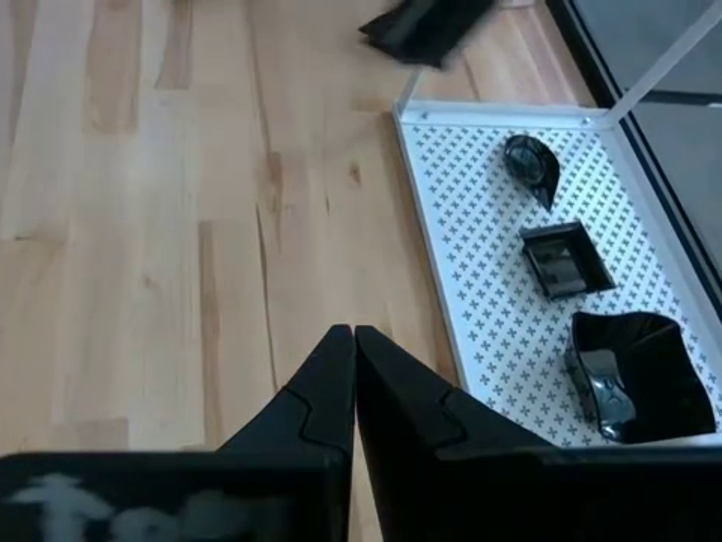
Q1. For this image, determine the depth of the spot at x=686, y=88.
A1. 198.1 cm

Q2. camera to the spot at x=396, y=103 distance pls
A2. 44.3 cm

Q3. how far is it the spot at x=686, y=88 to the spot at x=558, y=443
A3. 214.3 cm

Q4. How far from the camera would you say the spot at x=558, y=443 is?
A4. 34.1 cm

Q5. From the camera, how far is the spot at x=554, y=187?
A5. 43.2 cm

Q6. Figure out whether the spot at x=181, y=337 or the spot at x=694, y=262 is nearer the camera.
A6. the spot at x=181, y=337

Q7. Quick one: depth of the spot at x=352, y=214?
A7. 38.5 cm

